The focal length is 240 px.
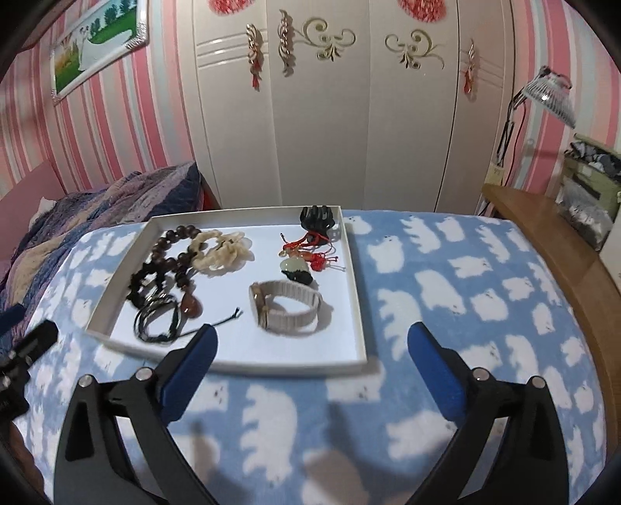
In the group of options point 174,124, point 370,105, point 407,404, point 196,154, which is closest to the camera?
point 407,404

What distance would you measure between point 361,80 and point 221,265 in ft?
2.99

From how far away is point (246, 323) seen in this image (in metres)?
0.25

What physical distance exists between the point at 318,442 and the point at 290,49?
3.546ft

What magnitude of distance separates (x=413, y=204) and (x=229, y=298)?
3.659 feet

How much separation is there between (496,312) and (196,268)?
0.41 m

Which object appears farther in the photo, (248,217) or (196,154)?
(196,154)

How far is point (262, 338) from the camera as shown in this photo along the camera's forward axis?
0.780ft

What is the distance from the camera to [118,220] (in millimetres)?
837

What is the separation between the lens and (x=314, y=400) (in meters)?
0.19

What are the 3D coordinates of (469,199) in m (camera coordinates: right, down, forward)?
(0.878, -0.308, 1.096)

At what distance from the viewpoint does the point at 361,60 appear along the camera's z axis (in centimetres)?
70.3

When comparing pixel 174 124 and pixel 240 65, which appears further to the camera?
pixel 174 124

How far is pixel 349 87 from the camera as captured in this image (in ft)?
2.58

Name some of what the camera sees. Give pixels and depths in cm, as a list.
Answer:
- blue blanket (465, 280): 27.9 cm
- white tray (358, 322): 21.8 cm

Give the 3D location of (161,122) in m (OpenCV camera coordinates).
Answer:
(-1.106, -0.977, 1.308)

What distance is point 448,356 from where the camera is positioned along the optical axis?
78 millimetres

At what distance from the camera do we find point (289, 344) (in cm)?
23.2
